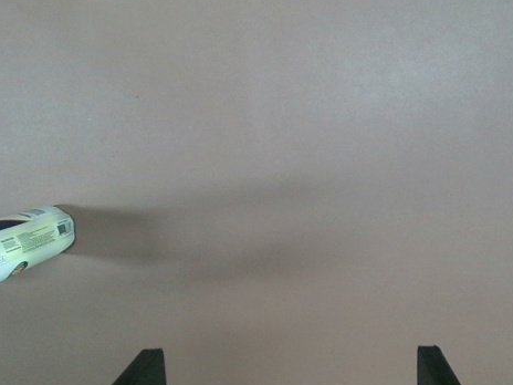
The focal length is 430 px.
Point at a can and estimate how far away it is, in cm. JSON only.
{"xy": [6, 246], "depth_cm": 49.5}
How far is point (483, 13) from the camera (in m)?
0.56
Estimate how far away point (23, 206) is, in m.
0.63
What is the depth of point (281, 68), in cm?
58.4
